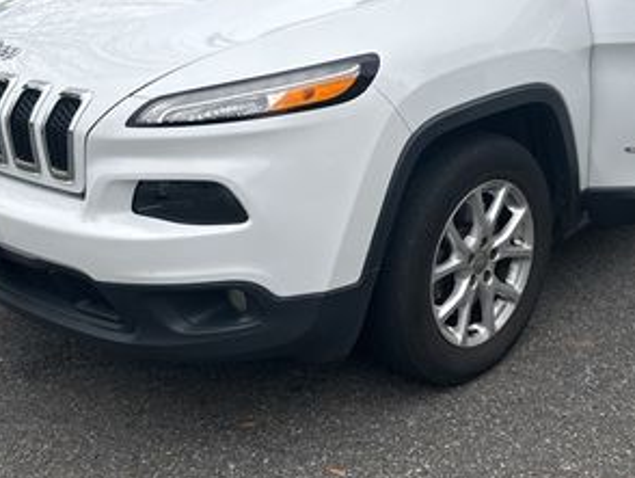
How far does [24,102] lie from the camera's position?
295 cm

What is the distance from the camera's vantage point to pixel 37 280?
123 inches

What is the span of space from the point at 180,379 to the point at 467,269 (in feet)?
3.21

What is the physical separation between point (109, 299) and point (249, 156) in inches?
20.9

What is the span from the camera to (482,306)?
3.35 metres

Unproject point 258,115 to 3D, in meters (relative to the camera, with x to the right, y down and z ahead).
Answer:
(-0.15, -0.31, 2.69)

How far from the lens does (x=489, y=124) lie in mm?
3313

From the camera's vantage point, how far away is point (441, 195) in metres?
3.05

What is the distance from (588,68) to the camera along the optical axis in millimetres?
3456

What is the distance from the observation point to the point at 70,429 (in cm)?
325

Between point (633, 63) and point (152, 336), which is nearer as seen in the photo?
point (152, 336)

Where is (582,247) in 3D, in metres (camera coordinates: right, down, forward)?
(1.11, 0.04, 4.45)

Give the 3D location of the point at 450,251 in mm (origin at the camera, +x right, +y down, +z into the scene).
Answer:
(399, 39, 3212)

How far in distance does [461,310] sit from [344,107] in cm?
84

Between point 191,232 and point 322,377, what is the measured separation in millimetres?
950

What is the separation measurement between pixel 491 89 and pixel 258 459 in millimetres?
1244

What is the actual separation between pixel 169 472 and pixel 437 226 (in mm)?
998

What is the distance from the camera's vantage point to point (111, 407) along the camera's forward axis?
11.0 ft

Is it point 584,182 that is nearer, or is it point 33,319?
point 33,319

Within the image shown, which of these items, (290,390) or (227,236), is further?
(290,390)

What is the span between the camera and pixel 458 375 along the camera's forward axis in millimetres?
3317
